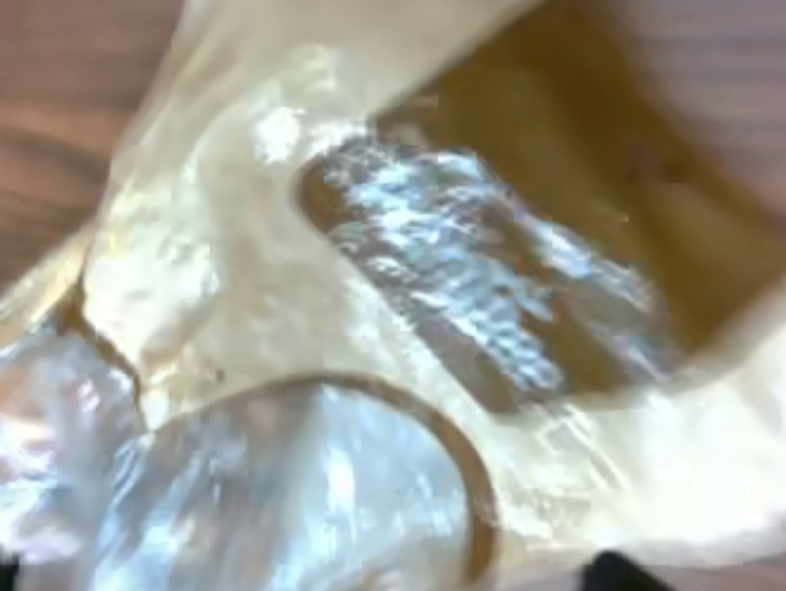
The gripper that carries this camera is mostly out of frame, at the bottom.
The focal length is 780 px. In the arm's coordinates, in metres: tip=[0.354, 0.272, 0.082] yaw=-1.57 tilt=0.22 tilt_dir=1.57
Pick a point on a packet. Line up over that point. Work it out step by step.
Packet: pixel (427, 346)
Where the gripper would land: (402, 312)
Gap right in the picture ≈ 0.005 m
Gap up in the picture ≈ -0.007 m
Picture right, in the arm's axes = (cos(yaw), sin(yaw)) = (cos(-1.57), sin(-1.57)) = (0.001, -1.000)
Picture up, in the arm's axes = (-sin(yaw), cos(yaw)) = (1.000, 0.001)
Move = gap right · picture right + gap up · picture up = 0.005 · (0.001, -1.000) + (-0.007) · (1.000, 0.001) = (-0.007, -0.005) m
New position = tip + move = (0.354, 0.272) + (-0.007, -0.005) = (0.347, 0.267) m
Length of the move = √((-0.007)² + (-0.005)²) = 0.009 m
Already lined up (within 0.02 m)? 0.009 < 0.02, so yes
